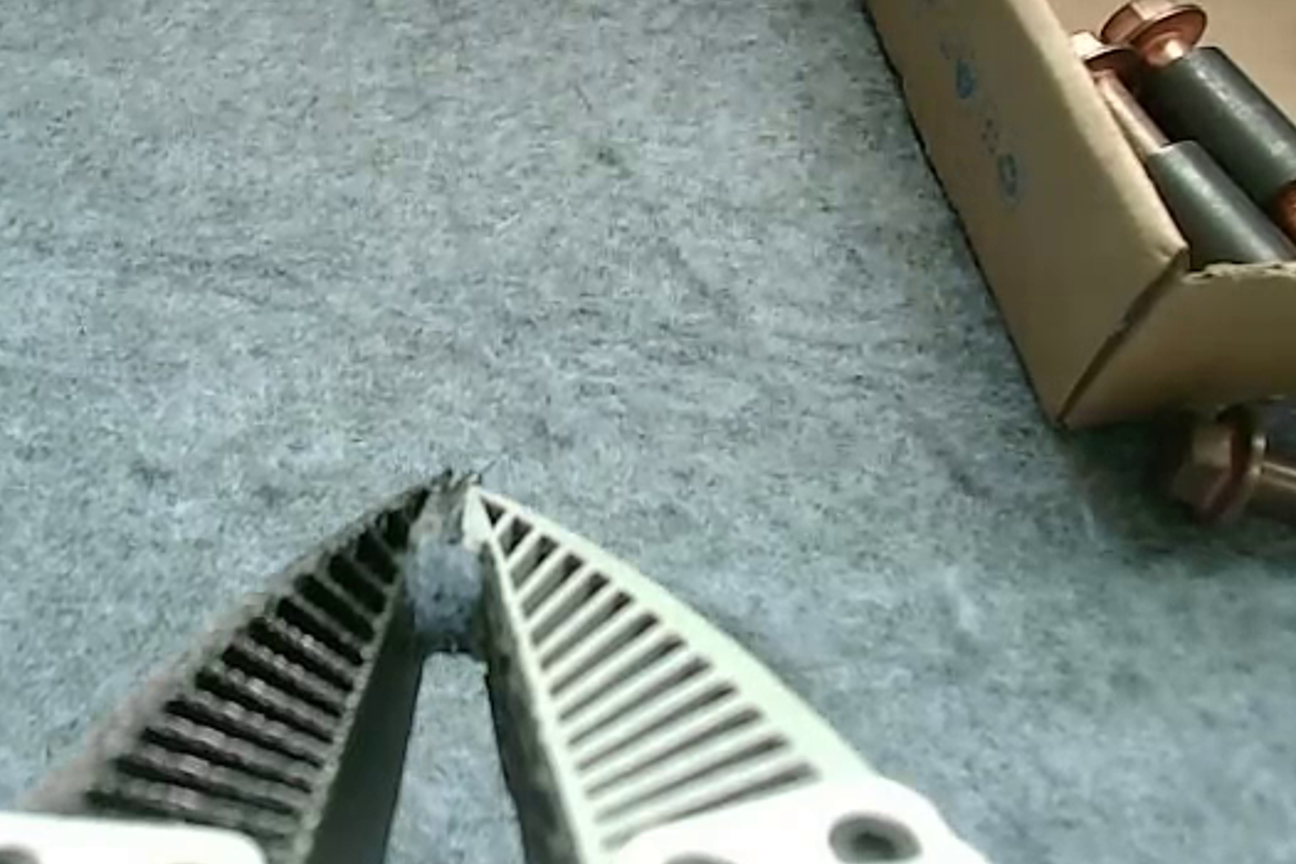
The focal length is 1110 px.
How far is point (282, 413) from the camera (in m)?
0.21
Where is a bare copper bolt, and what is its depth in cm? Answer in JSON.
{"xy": [1225, 477], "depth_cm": 17.4}
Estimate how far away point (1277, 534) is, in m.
0.18
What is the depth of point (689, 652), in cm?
9.2
